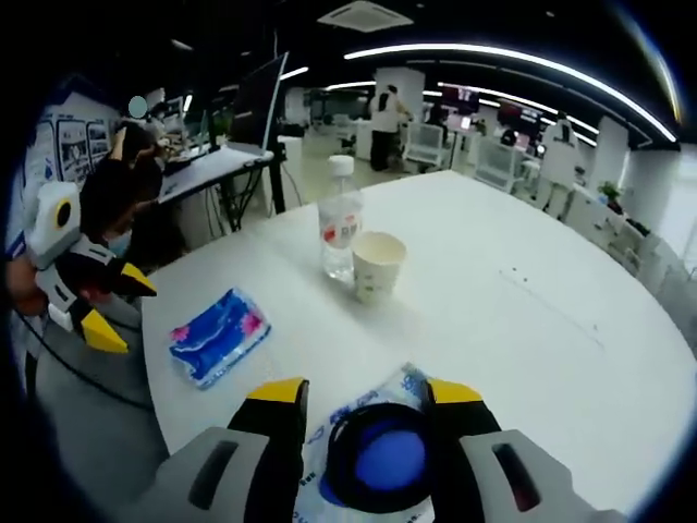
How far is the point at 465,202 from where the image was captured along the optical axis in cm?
64.4

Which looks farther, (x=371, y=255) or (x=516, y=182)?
(x=516, y=182)

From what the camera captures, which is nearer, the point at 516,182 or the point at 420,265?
the point at 420,265

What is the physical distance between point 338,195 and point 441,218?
0.351m

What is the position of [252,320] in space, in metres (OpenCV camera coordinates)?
(-0.141, 0.062, 0.278)

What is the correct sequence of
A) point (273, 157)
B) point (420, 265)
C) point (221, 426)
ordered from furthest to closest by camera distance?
point (273, 157) > point (420, 265) > point (221, 426)

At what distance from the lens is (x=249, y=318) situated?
27.8cm

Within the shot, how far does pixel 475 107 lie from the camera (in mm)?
2308

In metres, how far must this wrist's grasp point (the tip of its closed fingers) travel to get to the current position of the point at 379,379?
0.122

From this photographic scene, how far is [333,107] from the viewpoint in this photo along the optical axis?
3.972 m

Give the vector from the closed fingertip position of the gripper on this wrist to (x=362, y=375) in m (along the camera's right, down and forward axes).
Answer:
(-0.008, 0.056, 0.109)

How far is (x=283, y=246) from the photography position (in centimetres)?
41.8

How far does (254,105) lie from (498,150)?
2.404 metres

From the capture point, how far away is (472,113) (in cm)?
239.7

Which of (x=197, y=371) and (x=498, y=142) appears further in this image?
(x=498, y=142)

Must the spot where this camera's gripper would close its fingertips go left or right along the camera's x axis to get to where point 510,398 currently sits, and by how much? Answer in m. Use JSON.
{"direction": "right", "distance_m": 0.168}

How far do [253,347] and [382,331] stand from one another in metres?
0.163

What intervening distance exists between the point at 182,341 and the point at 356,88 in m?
5.319

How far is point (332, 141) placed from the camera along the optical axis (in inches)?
160.69

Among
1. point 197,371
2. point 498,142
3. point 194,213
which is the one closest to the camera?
point 197,371

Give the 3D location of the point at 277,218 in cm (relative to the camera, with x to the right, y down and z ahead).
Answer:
(-19.1, -12.9, 50.6)

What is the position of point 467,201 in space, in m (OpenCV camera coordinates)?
(0.342, -0.230, 0.651)

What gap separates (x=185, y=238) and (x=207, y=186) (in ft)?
3.605

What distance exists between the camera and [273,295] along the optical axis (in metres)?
0.322

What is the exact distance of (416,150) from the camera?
8.366 feet

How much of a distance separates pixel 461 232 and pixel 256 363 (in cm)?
47.7

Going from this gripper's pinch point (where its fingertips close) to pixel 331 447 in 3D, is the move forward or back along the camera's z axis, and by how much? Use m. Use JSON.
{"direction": "forward", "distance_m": 0.037}
